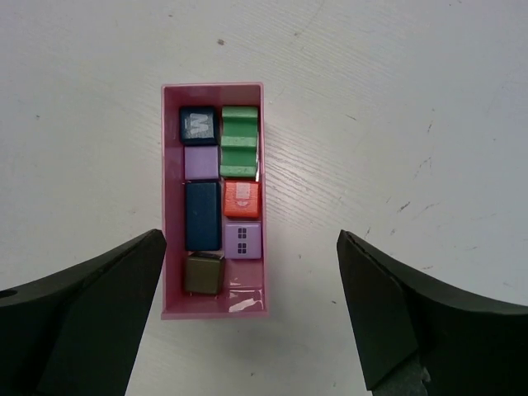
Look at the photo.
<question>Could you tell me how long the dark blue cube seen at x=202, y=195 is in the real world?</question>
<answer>5.8 cm.</answer>
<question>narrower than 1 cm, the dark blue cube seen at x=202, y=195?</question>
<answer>Nope.</answer>
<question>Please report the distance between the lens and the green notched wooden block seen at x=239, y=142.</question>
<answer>26.9 cm.</answer>
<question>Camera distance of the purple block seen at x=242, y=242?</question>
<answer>26.4 cm.</answer>
